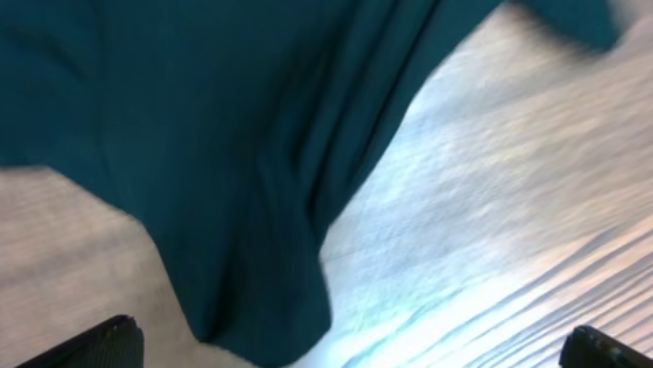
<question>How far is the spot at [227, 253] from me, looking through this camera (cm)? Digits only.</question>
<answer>21.2</answer>
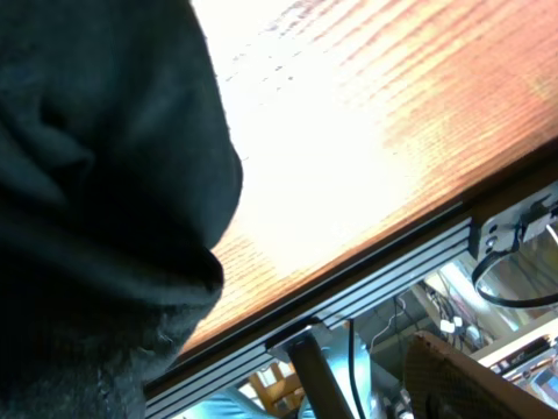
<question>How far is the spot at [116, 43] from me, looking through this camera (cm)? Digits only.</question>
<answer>10.7</answer>
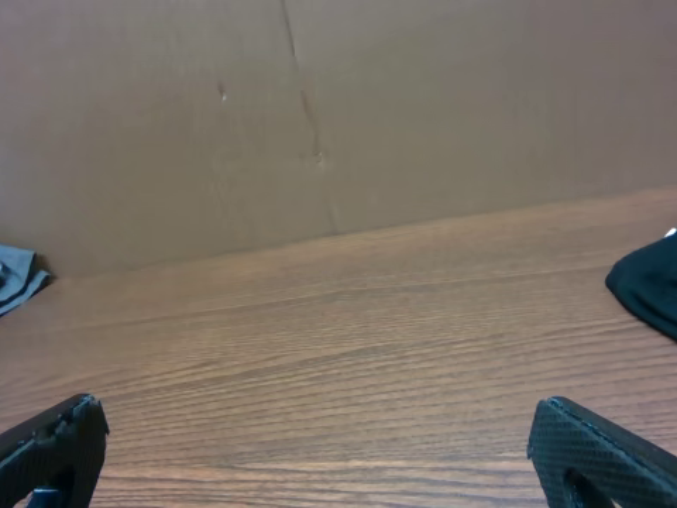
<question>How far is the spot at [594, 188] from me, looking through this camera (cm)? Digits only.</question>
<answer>58.4</answer>
